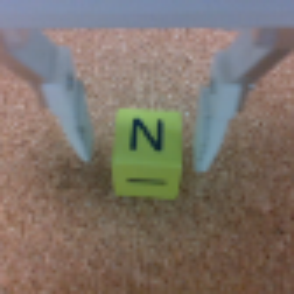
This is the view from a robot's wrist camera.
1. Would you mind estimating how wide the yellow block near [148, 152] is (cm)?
3 centimetres
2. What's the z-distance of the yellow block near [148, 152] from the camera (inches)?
7 inches
